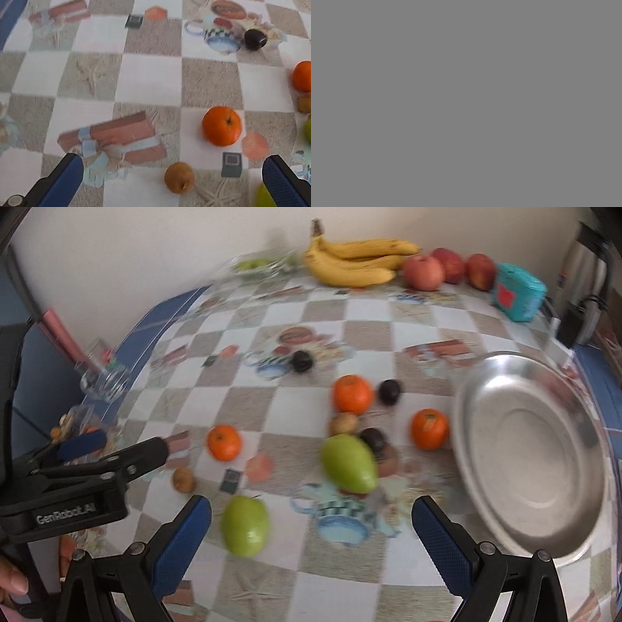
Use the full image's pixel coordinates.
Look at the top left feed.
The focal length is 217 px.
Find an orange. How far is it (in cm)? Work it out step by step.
Position in the image: (221, 126)
Opposite edges: (221, 105), (221, 146)
Size in the image = 146 - 105 = 41 px
Actual size ≈ 3.5 cm
Distance = focal length · actual size / size in the image = 217 · 3.5 / 41 = 18.5 cm
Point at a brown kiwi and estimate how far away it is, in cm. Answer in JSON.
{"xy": [179, 177], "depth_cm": 15.9}
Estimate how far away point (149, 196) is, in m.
0.17
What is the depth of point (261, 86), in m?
0.23
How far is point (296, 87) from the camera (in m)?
0.23
